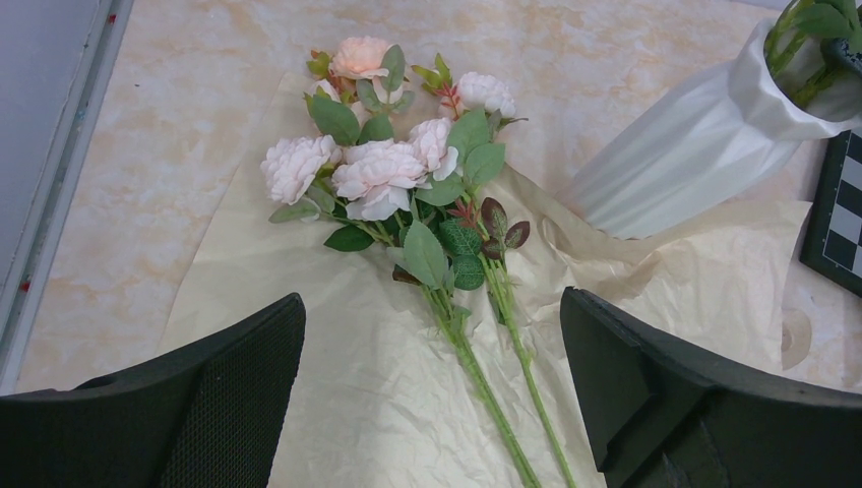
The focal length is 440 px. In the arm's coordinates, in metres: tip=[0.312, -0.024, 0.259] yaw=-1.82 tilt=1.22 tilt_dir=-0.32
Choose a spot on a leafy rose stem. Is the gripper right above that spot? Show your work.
Leafy rose stem: pixel (501, 294)
Where the gripper would land: (388, 359)
Gap right in the image ≈ 0.096 m
Gap up in the image ≈ 0.056 m
Image right, in the arm's axes = (cos(yaw), sin(yaw)) = (cos(-1.82), sin(-1.82)) = (-0.247, -0.969)
Image up, in the arm's axes = (-sin(yaw), cos(yaw)) = (0.969, -0.247)
Move = gap right · image right + gap up · image up = 0.096 · (-0.247, -0.969) + 0.056 · (0.969, -0.247) = (0.031, -0.107) m
New position = tip + move = (0.312, -0.024) + (0.031, -0.107) = (0.343, -0.131) m
Length of the move = √(0.031² + (-0.107)²) = 0.111 m
Lined up (within 0.02 m)? 0.111 ≥ 0.02, so no
